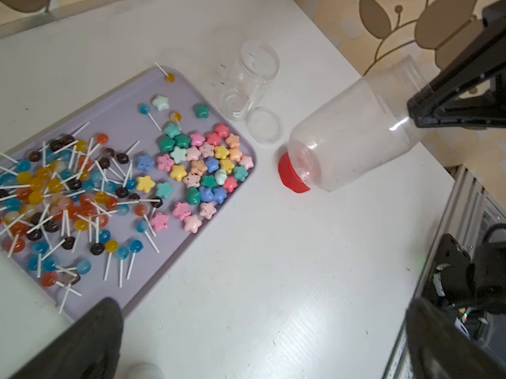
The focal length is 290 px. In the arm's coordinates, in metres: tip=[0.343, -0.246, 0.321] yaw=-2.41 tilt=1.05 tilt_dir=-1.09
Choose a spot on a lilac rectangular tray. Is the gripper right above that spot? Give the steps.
Lilac rectangular tray: at (114, 117)
Going straight down, the gripper lands at: (164, 324)
Gap right in the picture ≈ -0.109 m
Gap up in the picture ≈ 0.242 m
Picture right, in the arm's axes = (cos(yaw), sin(yaw)) = (cos(-2.41), sin(-2.41)) = (-0.744, -0.668)
Picture up, in the arm's axes = (-sin(yaw), cos(yaw)) = (0.668, -0.744)
Move = gap right × picture right + gap up × picture up = -0.109 × (-0.744, -0.668) + 0.242 × (0.668, -0.744) = (0.243, -0.107) m
Goal = tip + move = (0.343, -0.246) + (0.243, -0.107) = (0.586, -0.353) m
Length of the move = √(0.243² + (-0.107)²) = 0.266 m
Lined up (within 0.02 m)? 0.266 ≥ 0.02, so no
